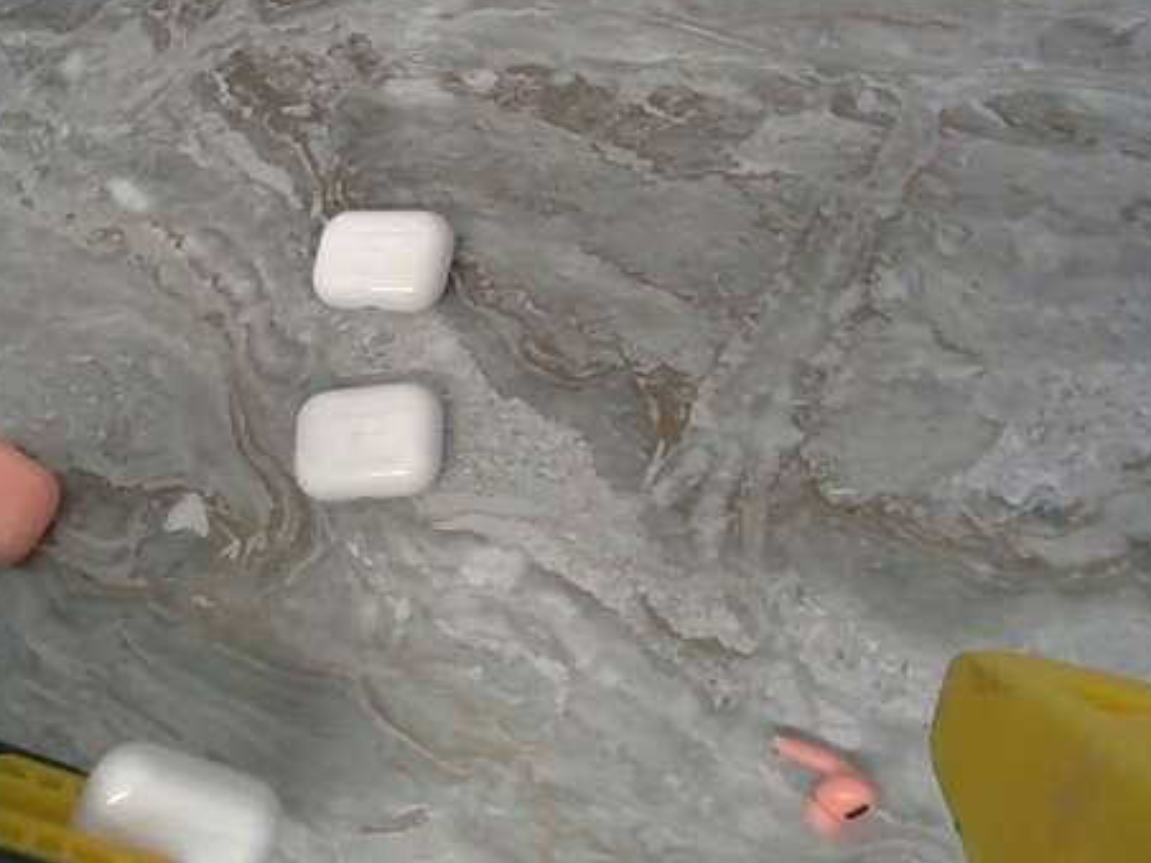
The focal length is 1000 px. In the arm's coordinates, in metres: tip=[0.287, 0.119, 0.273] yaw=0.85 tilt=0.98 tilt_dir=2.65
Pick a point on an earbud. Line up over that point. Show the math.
Earbud: pixel (844, 798)
Going straight down, the gripper lands at: (708, 820)
Gap right in the picture ≈ 0.041 m
Gap up in the picture ≈ 0.005 m
Picture right, in the arm's axes = (cos(yaw), sin(yaw)) = (cos(0.85), sin(0.85)) = (0.660, 0.751)
Picture up, in the arm's axes = (-sin(yaw), cos(yaw)) = (-0.751, 0.660)
Move = gap right × picture right + gap up × picture up = 0.041 × (0.660, 0.751) + 0.005 × (-0.751, 0.660) = (0.023, 0.034) m
Goal = tip + move = (0.287, 0.119) + (0.023, 0.034) = (0.310, 0.153) m
Length of the move = √(0.023² + 0.034²) = 0.041 m
Lined up before moving (within 0.02 m)? 0.041 ≥ 0.02, so no
